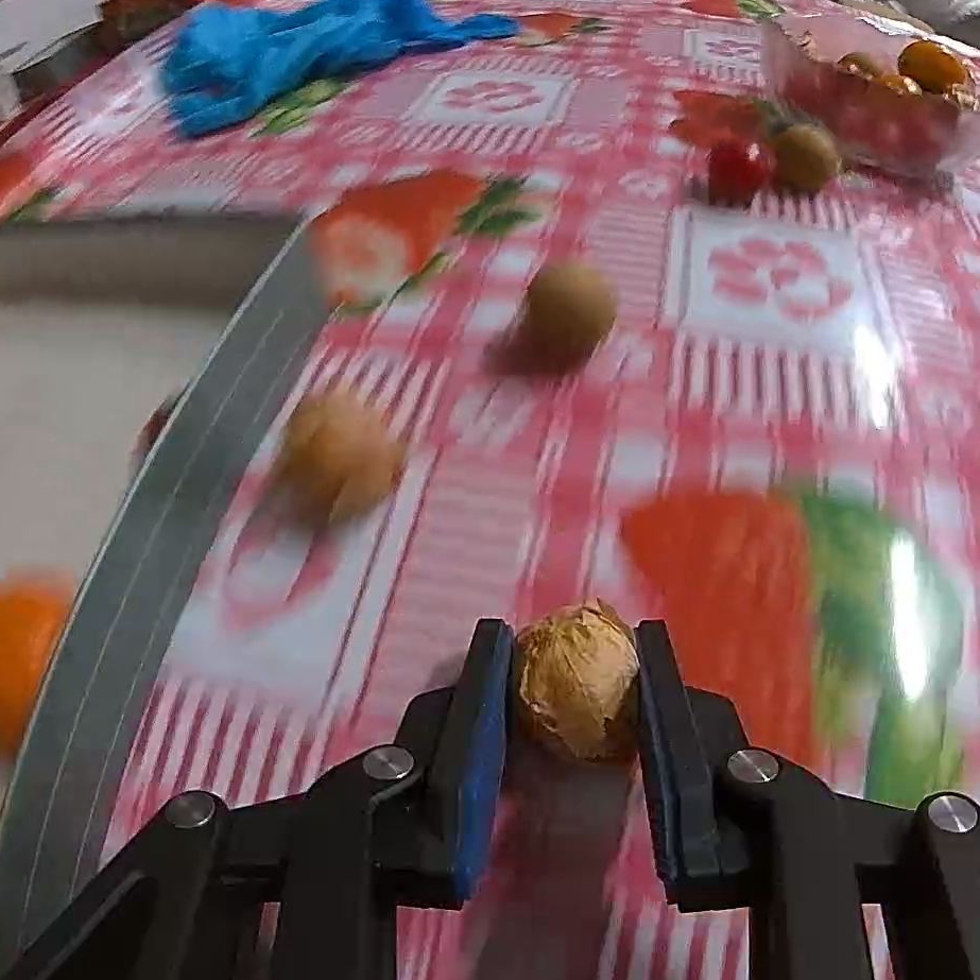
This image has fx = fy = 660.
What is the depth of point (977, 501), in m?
0.153
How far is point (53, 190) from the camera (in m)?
0.241
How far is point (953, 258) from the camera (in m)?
0.218
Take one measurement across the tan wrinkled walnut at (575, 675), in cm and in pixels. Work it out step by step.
Actual size ≈ 2.9 cm
Opposite edges: (574, 764), (577, 604)
Size in pixels = √((577 - 574)² + (764 - 604)²) = 160 px
